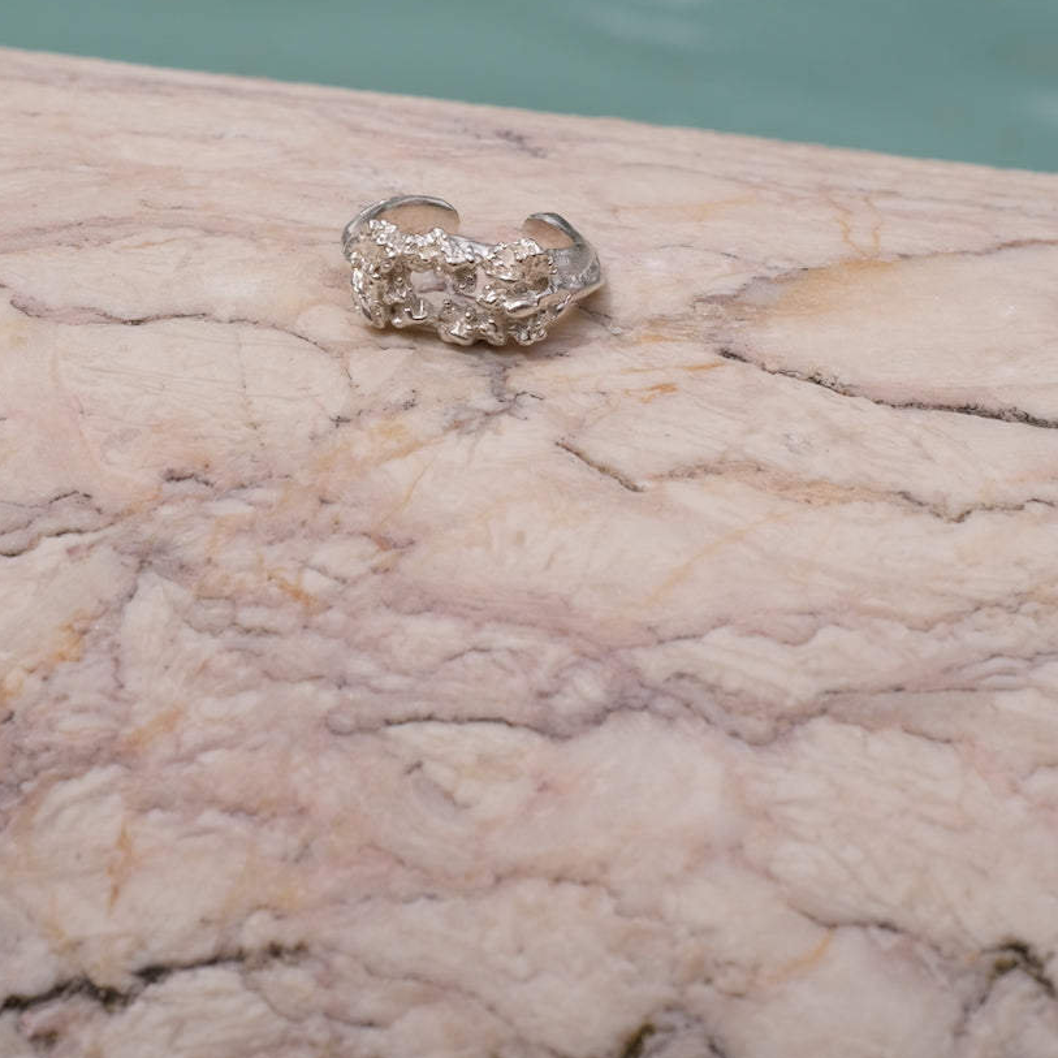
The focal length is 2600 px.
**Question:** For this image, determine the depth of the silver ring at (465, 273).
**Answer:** 21.4 cm

